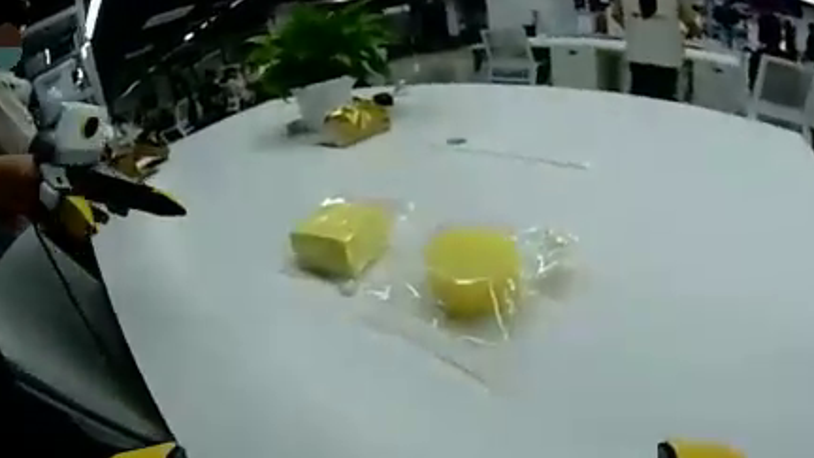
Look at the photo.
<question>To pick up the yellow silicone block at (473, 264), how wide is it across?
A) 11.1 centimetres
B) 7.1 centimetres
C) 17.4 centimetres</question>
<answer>B</answer>
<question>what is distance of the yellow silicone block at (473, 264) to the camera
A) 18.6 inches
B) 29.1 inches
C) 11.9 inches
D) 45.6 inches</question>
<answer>C</answer>
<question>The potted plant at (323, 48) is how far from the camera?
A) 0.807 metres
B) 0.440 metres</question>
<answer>A</answer>
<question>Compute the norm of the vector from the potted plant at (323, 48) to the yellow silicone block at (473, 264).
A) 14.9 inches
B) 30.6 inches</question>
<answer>B</answer>
